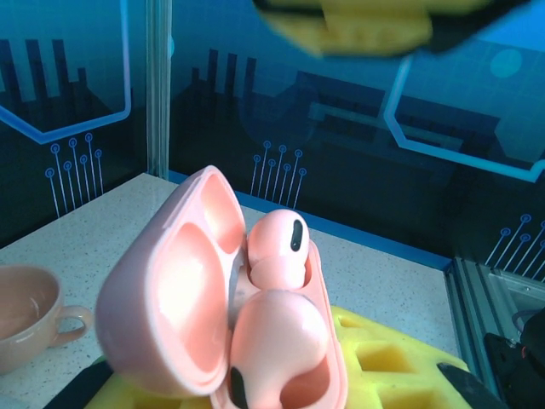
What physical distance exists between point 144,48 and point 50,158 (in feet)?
0.988

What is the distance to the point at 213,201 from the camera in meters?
0.078

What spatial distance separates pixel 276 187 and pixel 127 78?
391 mm

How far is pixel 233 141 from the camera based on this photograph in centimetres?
76.4

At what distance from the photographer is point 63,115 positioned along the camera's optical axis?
1.842 feet

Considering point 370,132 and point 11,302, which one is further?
point 370,132

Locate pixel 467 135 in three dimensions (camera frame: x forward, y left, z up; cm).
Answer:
(60.6, -35.9, 12.5)

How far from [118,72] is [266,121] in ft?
1.017

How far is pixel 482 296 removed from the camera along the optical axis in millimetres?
608

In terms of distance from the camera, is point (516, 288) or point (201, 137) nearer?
point (516, 288)

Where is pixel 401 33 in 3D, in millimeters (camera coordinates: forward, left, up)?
(116, -45, 60)

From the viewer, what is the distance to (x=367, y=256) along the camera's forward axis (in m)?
0.659

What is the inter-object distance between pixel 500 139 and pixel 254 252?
674 mm

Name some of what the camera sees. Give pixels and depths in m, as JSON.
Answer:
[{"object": "pink case", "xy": [170, 299], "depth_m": 0.051}]

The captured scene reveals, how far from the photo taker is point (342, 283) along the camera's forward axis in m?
0.577

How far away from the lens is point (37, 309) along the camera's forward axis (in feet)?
1.312

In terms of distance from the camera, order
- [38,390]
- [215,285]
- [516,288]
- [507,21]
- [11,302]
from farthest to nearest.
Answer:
[516,288] > [507,21] > [11,302] > [38,390] > [215,285]

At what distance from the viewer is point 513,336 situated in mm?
531
